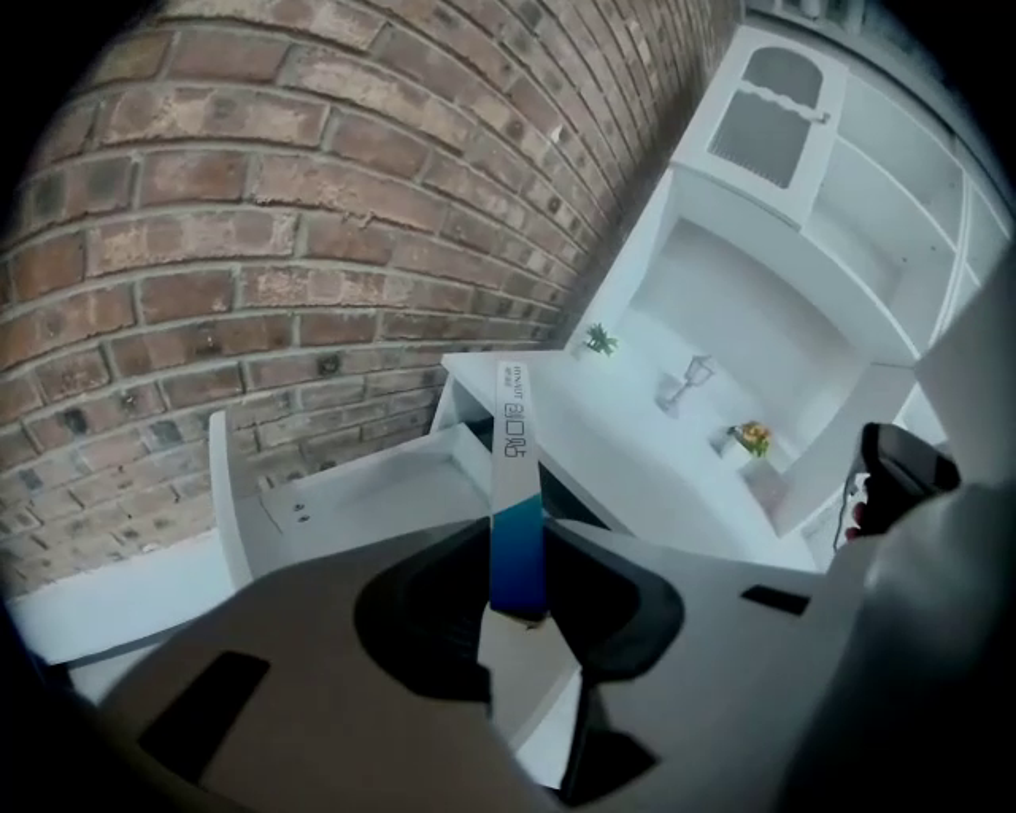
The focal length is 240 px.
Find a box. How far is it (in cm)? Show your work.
Pixel: (519, 478)
Opposite edges: (491, 491), (540, 491)
Apparent size = 540 - 491 = 49 px
Physical size ≈ 2.2 cm
Distance from the camera = focal length * physical size / apparent size = 240 * 2.2 / 49 = 10.8 cm
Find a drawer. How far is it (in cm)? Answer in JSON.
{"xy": [373, 497], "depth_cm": 30.7}
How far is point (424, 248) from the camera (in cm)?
30.0
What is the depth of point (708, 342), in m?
0.585
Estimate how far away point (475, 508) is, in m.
0.360
